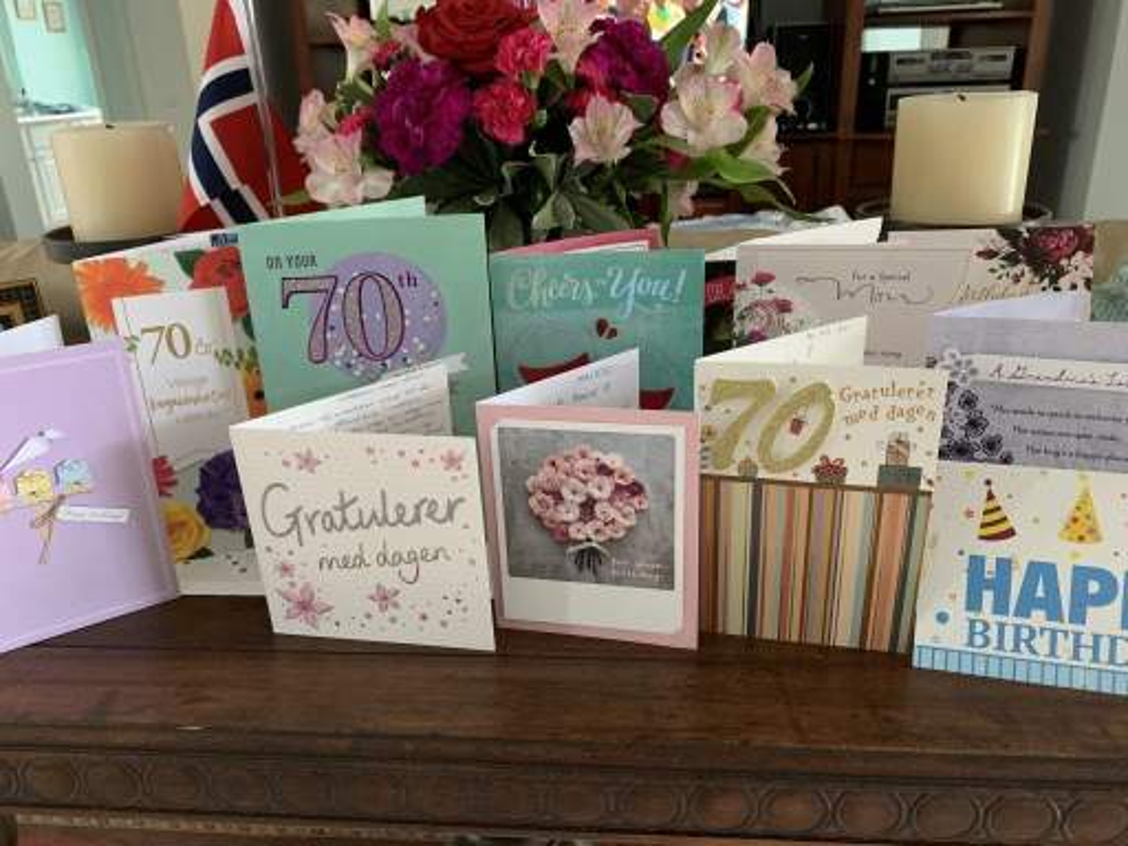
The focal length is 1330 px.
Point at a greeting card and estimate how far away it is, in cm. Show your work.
Location: (190, 391)
Edges: (164, 241), (225, 593)
Size in pixels = sqrt((225 - 164)**2 + (593 - 241)**2) = 357 px
Real size ~ 22.9 cm
Depth = focal length * real size / size in pixels = 1330 * 22.9 / 357 = 85.3 cm
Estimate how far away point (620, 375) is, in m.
0.802
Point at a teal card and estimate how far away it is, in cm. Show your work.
Location: (369, 305)
Edges: (250, 296), (487, 311)
Size in pixels = sqrt((487 - 250)**2 + (311 - 296)**2) = 237 px
Real size ~ 14.8 cm
Depth = focal length * real size / size in pixels = 1330 * 14.8 / 237 = 83.1 cm
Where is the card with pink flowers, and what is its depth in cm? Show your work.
Location: (591, 507)
Edges: (560, 375), (624, 640)
Size in pixels = sqrt((624 - 560)**2 + (640 - 375)**2) = 273 px
Real size ~ 15.6 cm
Depth = focal length * real size / size in pixels = 1330 * 15.6 / 273 = 76.0 cm
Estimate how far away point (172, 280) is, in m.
0.839
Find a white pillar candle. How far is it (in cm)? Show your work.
Location: (963, 157)
Edges: (891, 208), (1036, 106)
Size in pixels = sqrt((1036 - 891)**2 + (208 - 106)**2) = 177 px
Real size ~ 13.0 cm
Depth = focal length * real size / size in pixels = 1330 * 13.0 / 177 = 97.7 cm
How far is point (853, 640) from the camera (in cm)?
77.4
